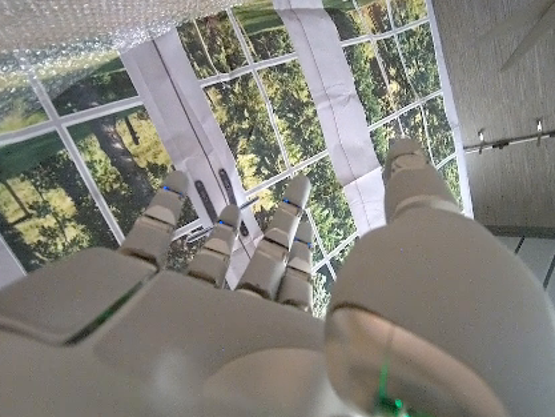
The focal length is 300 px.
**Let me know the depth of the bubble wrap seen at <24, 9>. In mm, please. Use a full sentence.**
The range from the camera to the bubble wrap seen at <24, 9> is 330 millimeters.

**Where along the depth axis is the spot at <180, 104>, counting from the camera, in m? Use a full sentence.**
Looking through the camera, the spot at <180, 104> is about 0.514 meters away.

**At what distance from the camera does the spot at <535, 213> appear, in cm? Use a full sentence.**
The camera sees the spot at <535, 213> at a depth of 179.4 centimeters.

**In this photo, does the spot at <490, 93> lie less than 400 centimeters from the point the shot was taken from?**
Yes

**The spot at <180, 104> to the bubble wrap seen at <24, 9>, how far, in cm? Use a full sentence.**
In the real scene, the spot at <180, 104> and the bubble wrap seen at <24, 9> are separated by 21.1 centimeters, point to point.

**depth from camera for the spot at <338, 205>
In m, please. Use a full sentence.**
Seen from the camera, the spot at <338, 205> lies at a depth of 0.682 meters.

